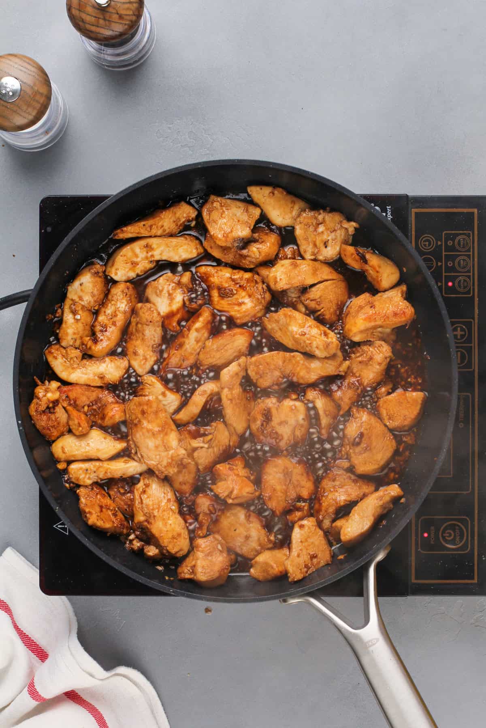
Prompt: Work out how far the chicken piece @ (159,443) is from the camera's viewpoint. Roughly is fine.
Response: 52 cm.

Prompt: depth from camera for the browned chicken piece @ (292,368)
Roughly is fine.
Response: 54 cm.

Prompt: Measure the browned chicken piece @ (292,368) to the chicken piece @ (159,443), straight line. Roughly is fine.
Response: 10 cm.

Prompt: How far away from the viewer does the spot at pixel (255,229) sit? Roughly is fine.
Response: 55 cm.

